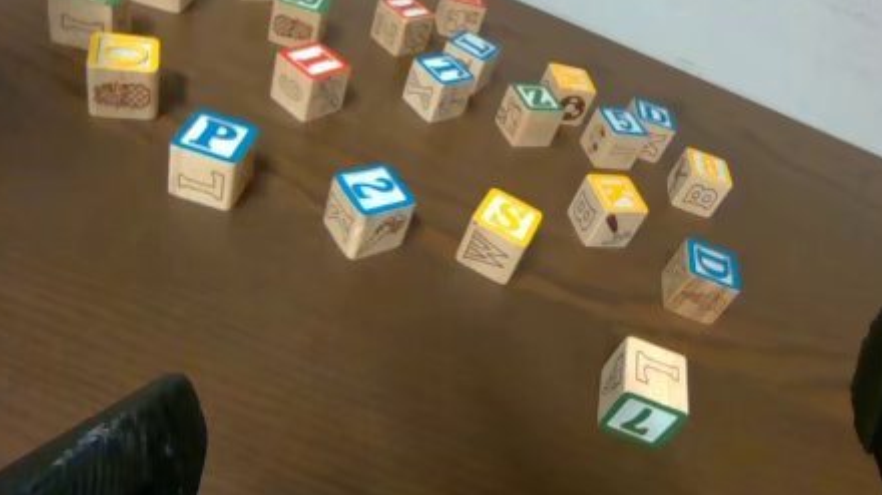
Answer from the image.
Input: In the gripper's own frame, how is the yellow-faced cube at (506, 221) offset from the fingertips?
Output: Left 0.6 centimetres, then down 7.9 centimetres, then forward 21.1 centimetres
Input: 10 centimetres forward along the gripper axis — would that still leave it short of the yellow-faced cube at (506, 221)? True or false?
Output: True
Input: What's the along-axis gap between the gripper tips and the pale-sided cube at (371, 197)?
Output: Approx. 19.6 centimetres
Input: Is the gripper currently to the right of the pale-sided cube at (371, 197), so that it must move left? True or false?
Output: True
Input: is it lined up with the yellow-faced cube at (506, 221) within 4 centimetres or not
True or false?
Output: False
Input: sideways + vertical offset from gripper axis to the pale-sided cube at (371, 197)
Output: Left 6.7 centimetres, then down 5.9 centimetres
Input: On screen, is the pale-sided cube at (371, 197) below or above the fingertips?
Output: Above
